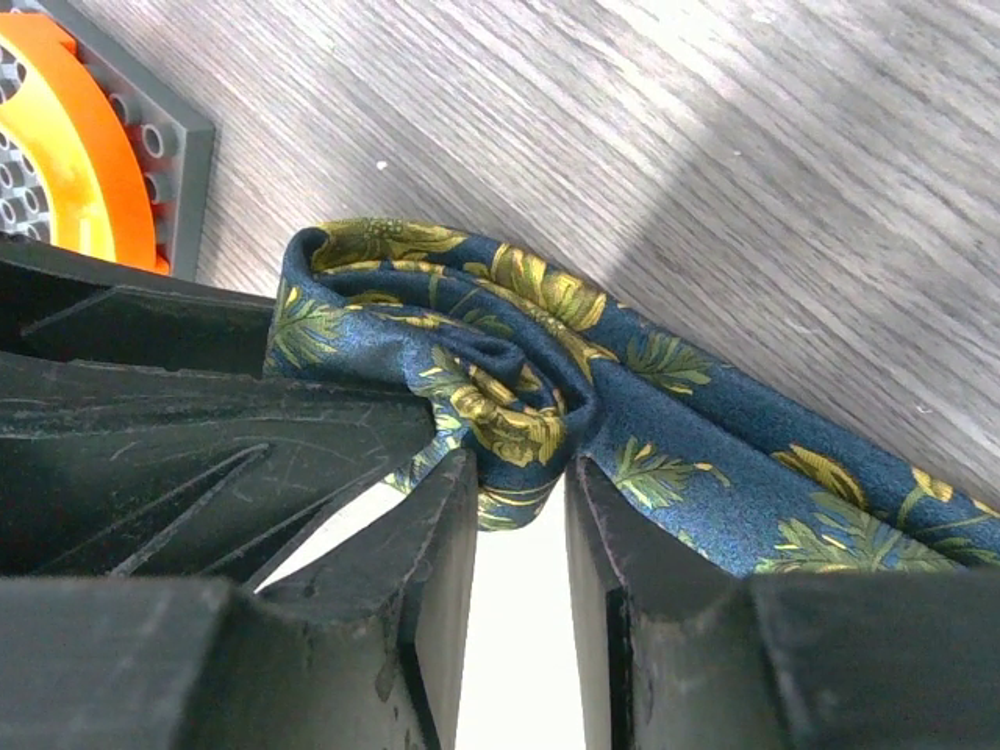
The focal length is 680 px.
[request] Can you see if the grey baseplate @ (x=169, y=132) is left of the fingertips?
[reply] Yes
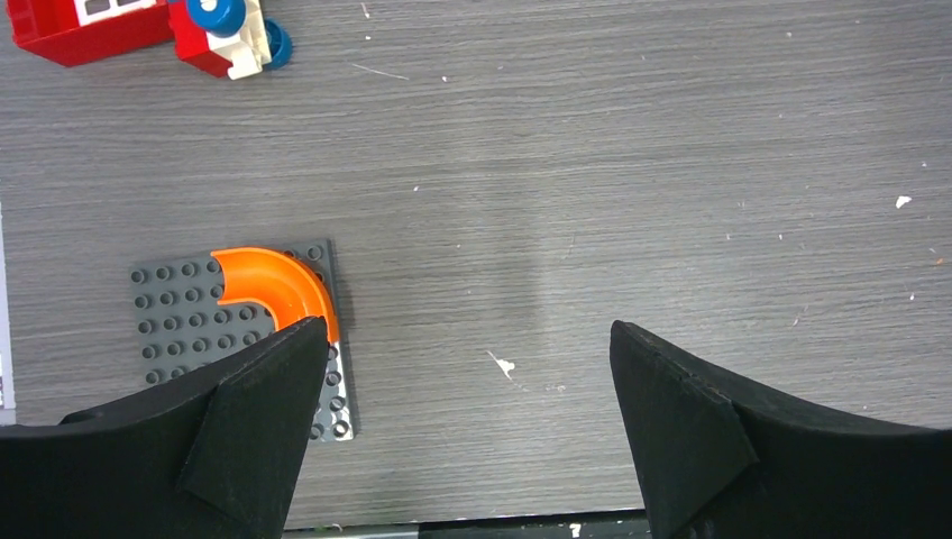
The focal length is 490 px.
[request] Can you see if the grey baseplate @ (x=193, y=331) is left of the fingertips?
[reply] Yes
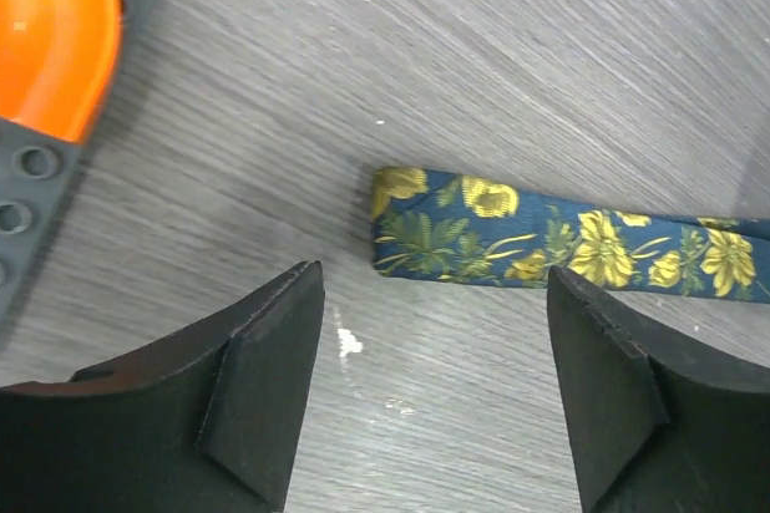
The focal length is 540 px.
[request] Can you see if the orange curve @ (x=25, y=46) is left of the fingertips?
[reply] Yes
